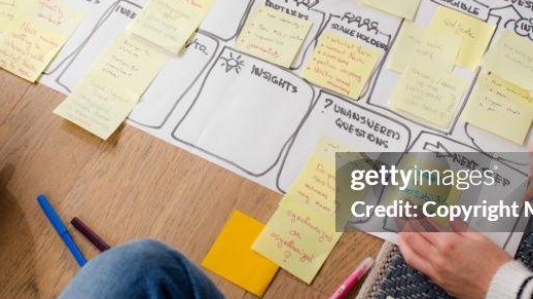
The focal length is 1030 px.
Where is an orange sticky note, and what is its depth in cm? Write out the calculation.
Pixel: (240, 255)
Edge pixels: (226, 221), (258, 296)
Apparent span = √((258 - 226)² + (296 - 221)²) = 82 px
True span ≈ 8.3 cm
Distance = focal length × true span / apparent span = 1030 × 8.3 / 82 = 104.3 cm
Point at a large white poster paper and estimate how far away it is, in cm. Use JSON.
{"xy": [212, 64], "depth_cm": 114.9}
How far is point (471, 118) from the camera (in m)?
1.10
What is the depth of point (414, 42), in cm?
114.9
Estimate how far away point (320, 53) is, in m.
1.15
